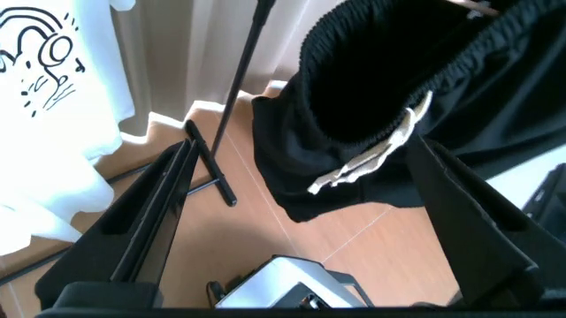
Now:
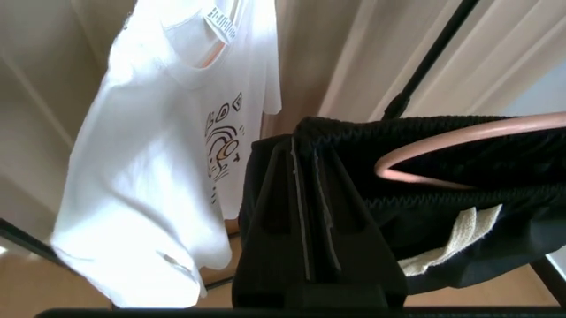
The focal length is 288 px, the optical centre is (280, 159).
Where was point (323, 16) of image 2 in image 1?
out of view
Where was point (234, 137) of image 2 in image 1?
[59, 31]
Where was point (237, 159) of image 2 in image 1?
[81, 69]
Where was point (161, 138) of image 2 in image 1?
out of view
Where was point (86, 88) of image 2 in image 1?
out of view
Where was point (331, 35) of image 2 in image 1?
out of view
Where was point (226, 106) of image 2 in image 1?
out of view
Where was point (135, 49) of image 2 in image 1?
out of view
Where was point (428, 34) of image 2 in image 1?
out of view
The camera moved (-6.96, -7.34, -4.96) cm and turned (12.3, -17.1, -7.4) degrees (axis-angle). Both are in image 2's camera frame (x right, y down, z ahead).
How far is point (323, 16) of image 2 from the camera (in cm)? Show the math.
Same point in image 1: out of view, so can't triangulate
Depth by eye: about 62.6 cm
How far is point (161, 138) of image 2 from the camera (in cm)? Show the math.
Same point in image 1: out of view, so can't triangulate
Depth by eye: about 27.4 cm
